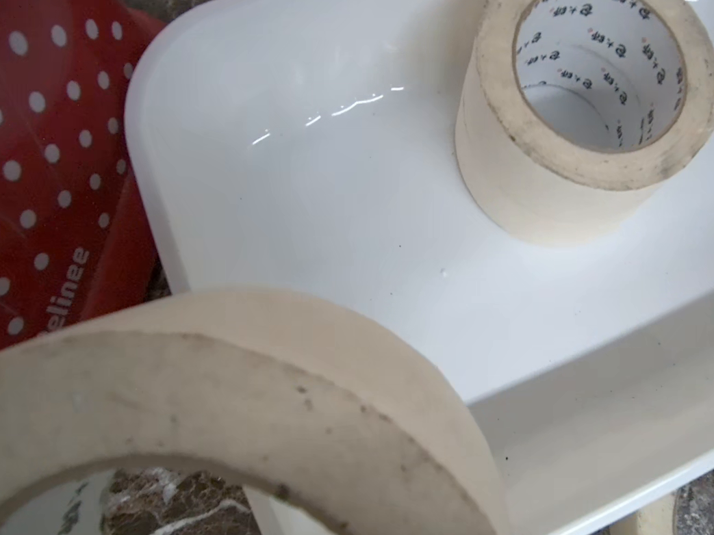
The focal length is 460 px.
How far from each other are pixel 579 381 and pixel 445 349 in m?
0.078

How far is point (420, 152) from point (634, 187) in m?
0.124

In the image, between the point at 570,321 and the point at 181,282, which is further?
the point at 570,321

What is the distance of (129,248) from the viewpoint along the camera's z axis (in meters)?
0.247

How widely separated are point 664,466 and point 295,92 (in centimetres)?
24.4

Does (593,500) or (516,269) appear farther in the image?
(516,269)

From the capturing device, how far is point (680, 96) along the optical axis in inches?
7.49

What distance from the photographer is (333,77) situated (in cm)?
26.0

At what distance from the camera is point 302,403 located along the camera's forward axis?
66 millimetres

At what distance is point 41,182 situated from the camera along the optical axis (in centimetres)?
20.1

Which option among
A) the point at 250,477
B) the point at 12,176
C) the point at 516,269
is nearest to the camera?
the point at 250,477

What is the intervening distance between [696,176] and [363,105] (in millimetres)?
206

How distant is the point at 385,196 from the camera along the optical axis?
26.7cm

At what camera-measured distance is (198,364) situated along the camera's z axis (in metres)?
0.068

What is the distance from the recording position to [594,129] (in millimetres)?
265

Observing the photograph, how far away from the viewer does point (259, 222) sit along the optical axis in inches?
10.56

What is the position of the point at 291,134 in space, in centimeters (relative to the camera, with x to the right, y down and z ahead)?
(-3.2, -6.6, 27.4)

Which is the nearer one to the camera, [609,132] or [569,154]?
[569,154]

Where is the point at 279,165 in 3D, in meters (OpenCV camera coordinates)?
(-0.038, -0.050, 0.274)

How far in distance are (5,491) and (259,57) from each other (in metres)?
0.202

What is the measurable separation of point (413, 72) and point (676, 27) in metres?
0.135

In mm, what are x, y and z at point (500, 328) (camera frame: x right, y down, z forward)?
(81, 32, 247)

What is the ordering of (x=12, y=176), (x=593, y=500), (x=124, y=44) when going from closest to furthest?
(x=593, y=500) < (x=12, y=176) < (x=124, y=44)
